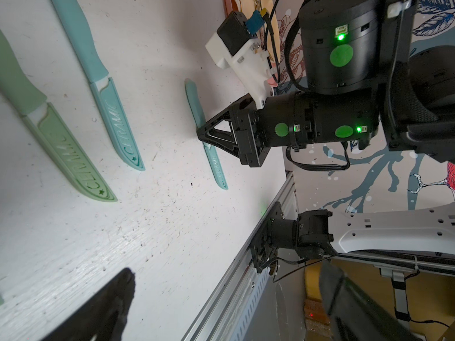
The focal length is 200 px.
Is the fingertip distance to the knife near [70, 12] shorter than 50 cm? yes
